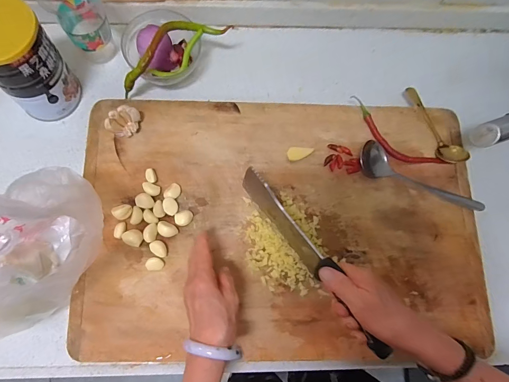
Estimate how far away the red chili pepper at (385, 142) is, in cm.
49.1
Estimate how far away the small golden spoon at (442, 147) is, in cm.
49.4
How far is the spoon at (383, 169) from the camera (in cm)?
47.5
